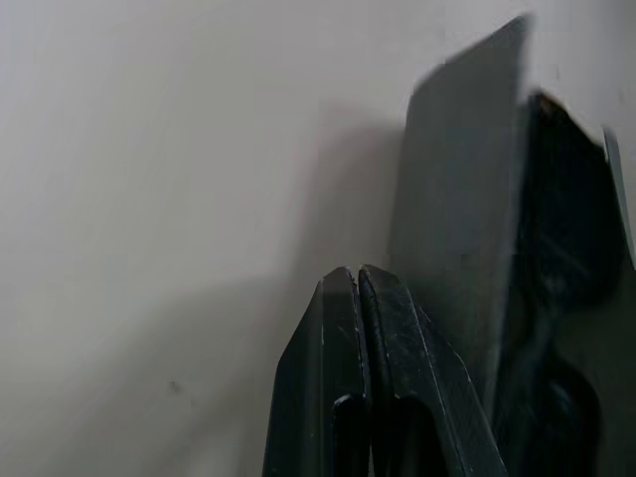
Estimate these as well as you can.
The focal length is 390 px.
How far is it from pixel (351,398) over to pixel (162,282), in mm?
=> About 60 millimetres, straight-line.
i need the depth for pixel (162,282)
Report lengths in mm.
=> Approximately 97 millimetres.
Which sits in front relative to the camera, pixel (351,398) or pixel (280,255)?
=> Pixel (351,398) is closest.
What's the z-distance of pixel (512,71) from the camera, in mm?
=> Roughly 86 millimetres.
